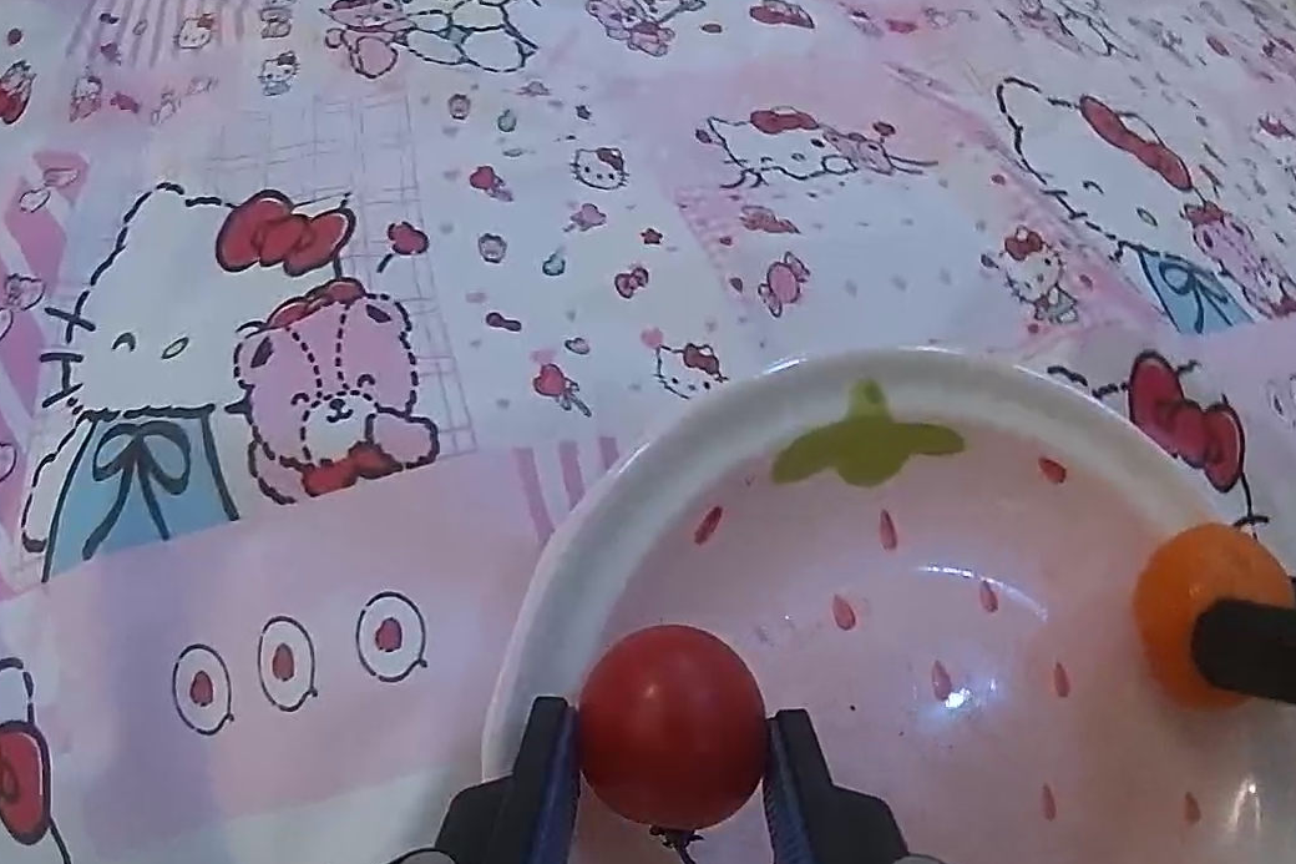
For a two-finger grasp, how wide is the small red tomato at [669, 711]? 1.1 inches
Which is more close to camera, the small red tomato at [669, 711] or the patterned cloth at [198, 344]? The small red tomato
